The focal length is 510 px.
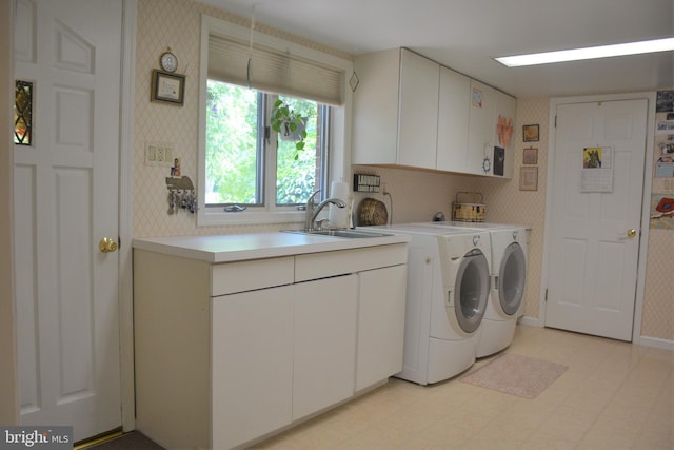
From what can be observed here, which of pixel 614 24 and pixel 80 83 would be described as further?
pixel 614 24

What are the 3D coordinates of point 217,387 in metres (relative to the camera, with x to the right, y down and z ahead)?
(-0.49, 0.66, 2.06)

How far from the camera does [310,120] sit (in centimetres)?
343

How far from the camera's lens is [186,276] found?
212 centimetres

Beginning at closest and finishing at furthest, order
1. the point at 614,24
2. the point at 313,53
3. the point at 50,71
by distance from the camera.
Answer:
the point at 50,71 < the point at 614,24 < the point at 313,53

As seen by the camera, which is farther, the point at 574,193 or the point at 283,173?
the point at 574,193

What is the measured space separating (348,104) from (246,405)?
7.06ft

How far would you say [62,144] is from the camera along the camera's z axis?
2154 mm

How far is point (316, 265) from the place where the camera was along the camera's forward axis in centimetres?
249

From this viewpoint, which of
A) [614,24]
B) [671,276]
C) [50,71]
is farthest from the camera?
[671,276]

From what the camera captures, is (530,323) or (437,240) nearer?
(437,240)

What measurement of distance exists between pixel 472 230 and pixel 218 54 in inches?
81.2

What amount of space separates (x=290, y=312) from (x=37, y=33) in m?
1.58

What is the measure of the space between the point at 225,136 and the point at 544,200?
3.14m

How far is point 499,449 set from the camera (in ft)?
7.88

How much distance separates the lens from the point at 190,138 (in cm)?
262

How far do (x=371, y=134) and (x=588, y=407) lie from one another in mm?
2146

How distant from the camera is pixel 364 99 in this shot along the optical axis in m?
3.50

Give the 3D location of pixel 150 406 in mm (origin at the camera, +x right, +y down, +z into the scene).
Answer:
(-876, 849, 2369)

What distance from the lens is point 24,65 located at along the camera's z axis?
203cm

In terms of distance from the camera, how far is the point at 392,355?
3.05 meters

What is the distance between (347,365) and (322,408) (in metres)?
0.26

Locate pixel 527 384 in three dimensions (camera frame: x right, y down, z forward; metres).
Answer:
(1.22, 1.02, 3.25)
